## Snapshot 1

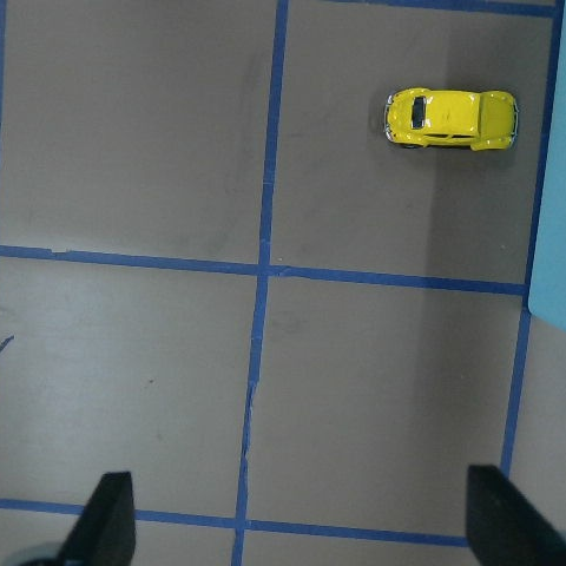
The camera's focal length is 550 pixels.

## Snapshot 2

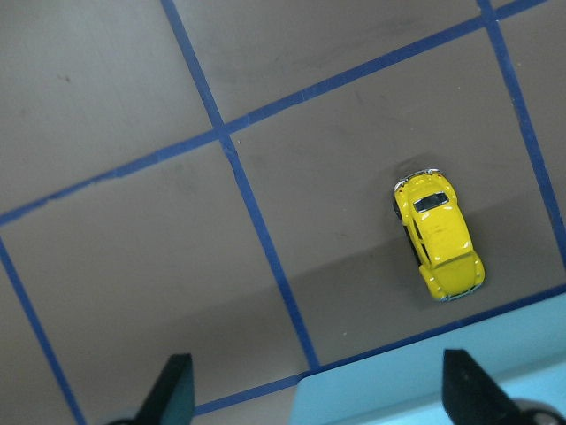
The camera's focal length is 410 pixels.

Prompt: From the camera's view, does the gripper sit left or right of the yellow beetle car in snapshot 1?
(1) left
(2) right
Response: 1

